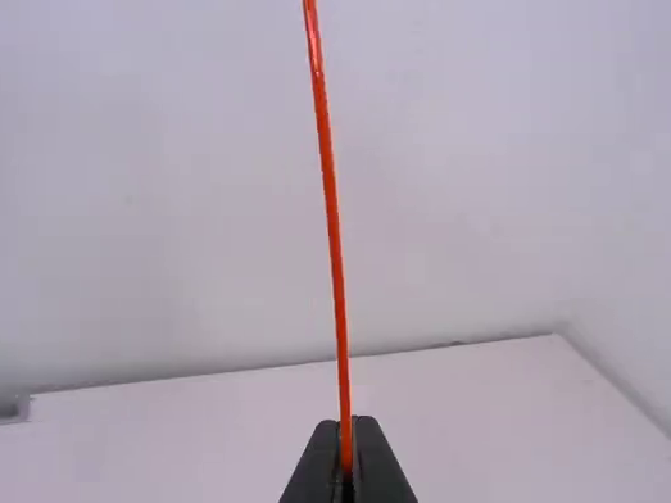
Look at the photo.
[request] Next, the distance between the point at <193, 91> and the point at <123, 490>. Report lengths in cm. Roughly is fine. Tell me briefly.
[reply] ~33 centimetres
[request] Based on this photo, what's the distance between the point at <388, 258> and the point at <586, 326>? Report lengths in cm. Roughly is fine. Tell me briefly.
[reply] Around 43 centimetres.
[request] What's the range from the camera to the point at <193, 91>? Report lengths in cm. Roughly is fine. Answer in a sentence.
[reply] The depth is 41 centimetres.
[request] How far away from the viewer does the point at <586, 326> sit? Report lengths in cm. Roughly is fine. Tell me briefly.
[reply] 82 centimetres, roughly.
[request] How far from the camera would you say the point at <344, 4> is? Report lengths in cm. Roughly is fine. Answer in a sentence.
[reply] It's roughly 42 centimetres from the lens.
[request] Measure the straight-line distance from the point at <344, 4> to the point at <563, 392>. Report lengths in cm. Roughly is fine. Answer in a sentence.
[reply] I'd say 59 centimetres.
